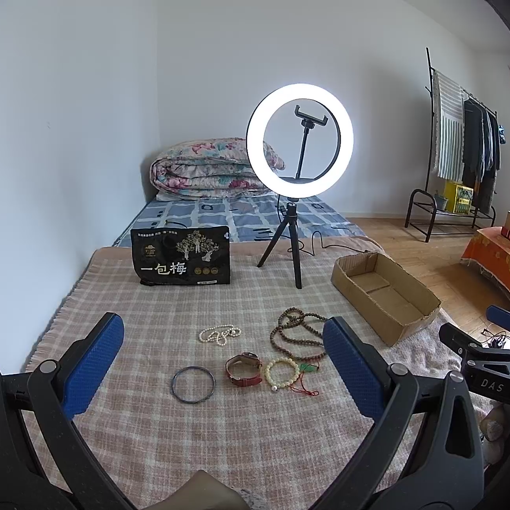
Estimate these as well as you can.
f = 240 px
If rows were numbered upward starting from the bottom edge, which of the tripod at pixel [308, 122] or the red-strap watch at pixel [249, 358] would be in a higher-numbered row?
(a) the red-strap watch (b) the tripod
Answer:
(b) the tripod
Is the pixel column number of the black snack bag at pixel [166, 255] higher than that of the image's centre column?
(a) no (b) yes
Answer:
(a) no
